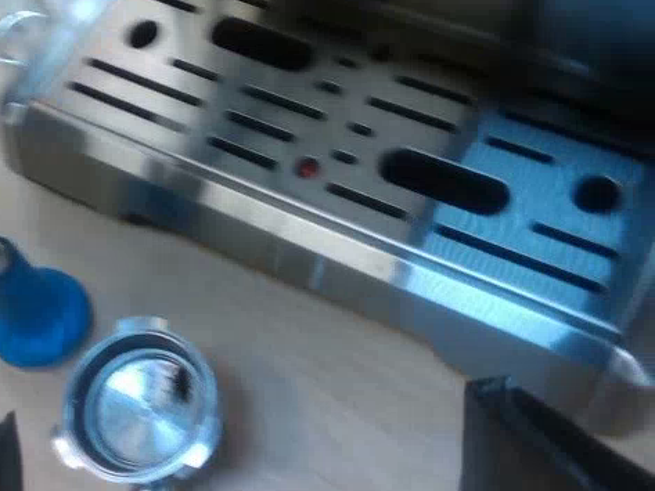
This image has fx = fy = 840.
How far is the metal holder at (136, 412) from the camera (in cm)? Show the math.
Real size ≈ 5.7 cm
Opposite edges: (57, 428), (204, 468)
Apparent size = √((204 − 57)² + (468 − 428)²) = 152 px
Distance from the camera = focal length × real size / apparent size = 840 × 5.7 / 152 = 31.5 cm
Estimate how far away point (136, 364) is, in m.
0.341
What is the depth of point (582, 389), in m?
0.322
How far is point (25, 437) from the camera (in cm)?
38.9
